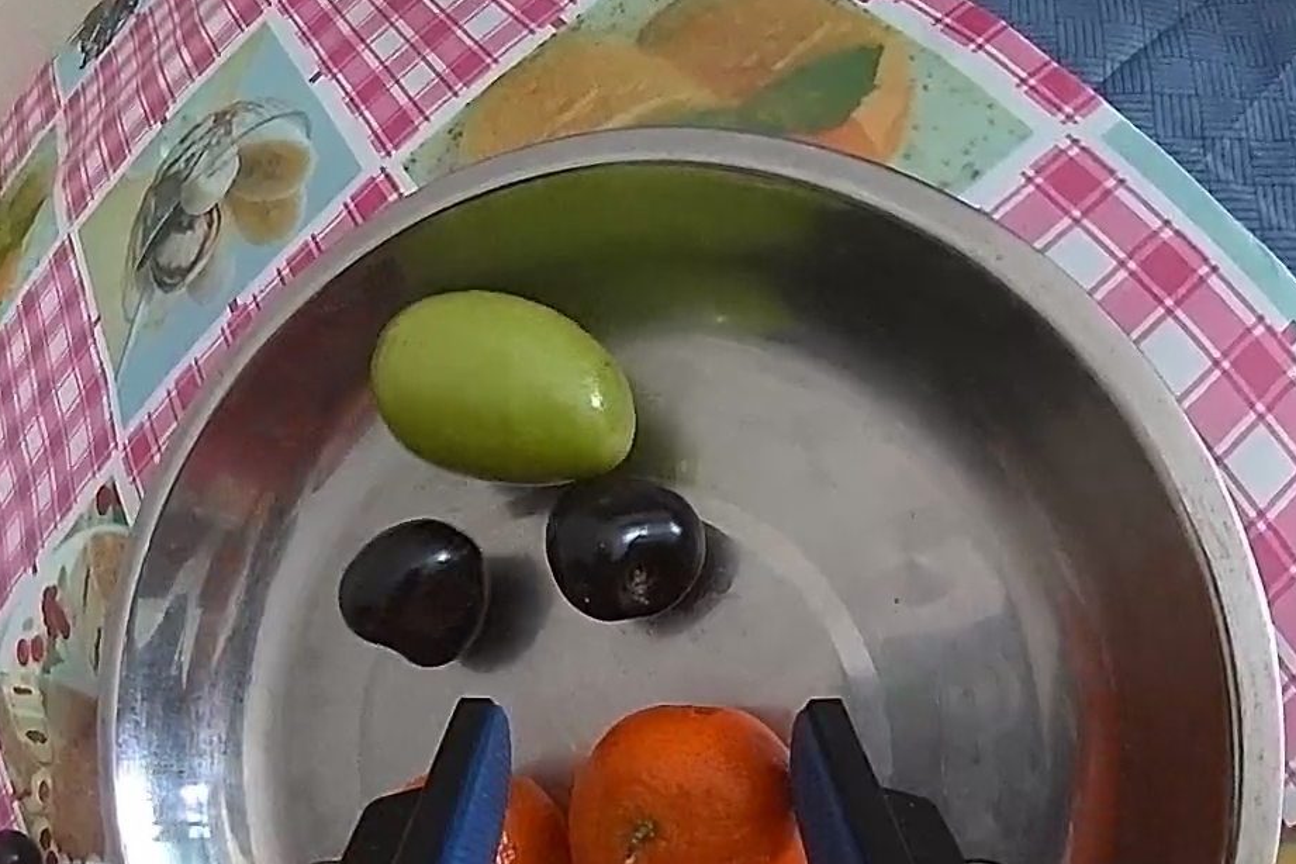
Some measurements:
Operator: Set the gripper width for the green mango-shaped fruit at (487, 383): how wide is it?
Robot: approx. 1.3 in
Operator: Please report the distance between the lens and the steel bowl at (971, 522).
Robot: approx. 5.6 in
